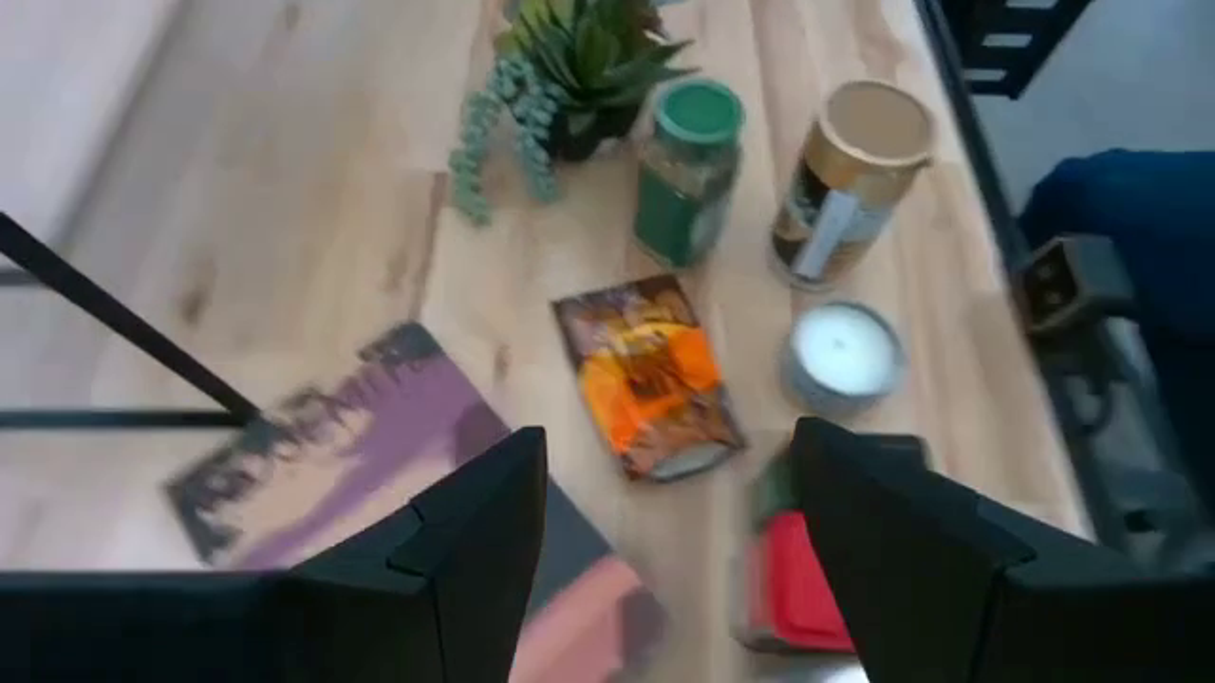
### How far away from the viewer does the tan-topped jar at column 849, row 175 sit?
29.7 centimeters

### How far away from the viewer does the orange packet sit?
33.8 centimeters

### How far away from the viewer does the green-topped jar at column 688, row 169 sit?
31.0 centimeters

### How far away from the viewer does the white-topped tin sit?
33.2 centimeters

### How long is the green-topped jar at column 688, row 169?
10.9 centimeters

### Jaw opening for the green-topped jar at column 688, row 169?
5.1 centimeters

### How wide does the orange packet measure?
7.7 centimeters

